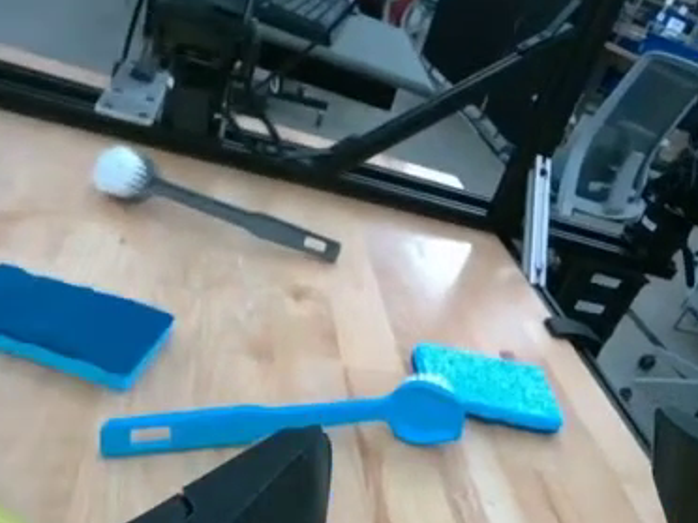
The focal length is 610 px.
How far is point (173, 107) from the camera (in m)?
0.59
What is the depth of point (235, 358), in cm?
37.8
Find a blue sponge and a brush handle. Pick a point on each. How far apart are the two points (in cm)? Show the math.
Blue sponge: pixel (68, 327), depth ≈ 32.9 cm
Brush handle: pixel (267, 227), depth ≈ 50.6 cm
Difference across the image ≈ 10.3 cm
Depth difference = 50.6 - 32.9 = 17.7 cm
Total distance = sqrt(difference across the image^2 + depth difference^2) = sqrt(10.3^2 + 17.7^2) = 20.5 cm
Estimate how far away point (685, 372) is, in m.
2.45
